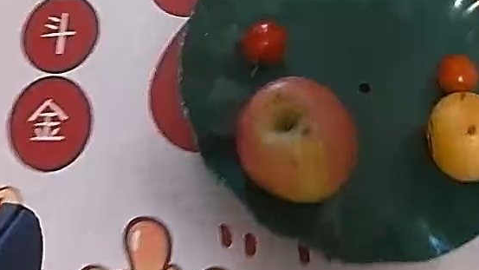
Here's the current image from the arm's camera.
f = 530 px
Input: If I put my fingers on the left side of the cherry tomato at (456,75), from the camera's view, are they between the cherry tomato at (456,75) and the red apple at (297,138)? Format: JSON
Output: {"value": "yes"}
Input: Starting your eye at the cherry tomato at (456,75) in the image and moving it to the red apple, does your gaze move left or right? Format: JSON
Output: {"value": "left"}
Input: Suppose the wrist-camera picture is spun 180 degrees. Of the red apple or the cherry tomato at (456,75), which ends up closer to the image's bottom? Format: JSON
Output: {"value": "the cherry tomato"}
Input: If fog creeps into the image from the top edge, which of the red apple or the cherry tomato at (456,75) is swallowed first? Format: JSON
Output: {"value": "the cherry tomato"}
